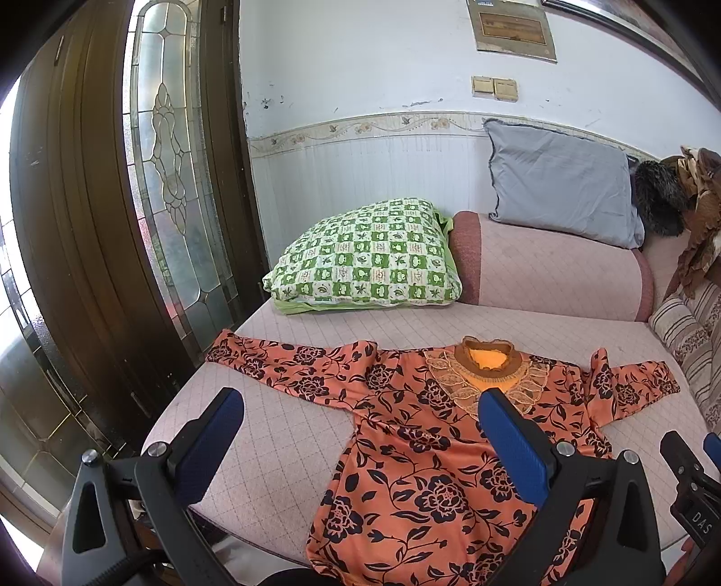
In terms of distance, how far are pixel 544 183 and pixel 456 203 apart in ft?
1.199

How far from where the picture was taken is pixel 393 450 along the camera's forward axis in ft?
1.237

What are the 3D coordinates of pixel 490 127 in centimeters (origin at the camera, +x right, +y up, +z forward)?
(46.7, 63.7, 74.0)

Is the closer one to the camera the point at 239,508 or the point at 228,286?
the point at 239,508

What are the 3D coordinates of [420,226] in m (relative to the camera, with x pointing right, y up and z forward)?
(0.172, 0.228, 0.736)

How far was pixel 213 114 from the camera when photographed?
78.6 centimetres

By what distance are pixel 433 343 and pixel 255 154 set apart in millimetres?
1119

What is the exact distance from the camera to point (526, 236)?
742mm

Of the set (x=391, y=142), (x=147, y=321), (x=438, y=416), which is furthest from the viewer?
(x=391, y=142)

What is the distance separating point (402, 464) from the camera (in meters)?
0.350

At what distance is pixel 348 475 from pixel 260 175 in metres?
1.227

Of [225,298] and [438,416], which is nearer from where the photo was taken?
[438,416]

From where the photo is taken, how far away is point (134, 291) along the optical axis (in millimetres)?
630

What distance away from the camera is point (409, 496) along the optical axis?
0.998ft

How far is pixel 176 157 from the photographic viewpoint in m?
0.696

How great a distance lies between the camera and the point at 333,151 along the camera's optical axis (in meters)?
1.022

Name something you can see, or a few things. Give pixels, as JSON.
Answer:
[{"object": "glossy wooden door", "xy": [90, 226]}]

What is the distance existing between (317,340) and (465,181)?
0.800 m
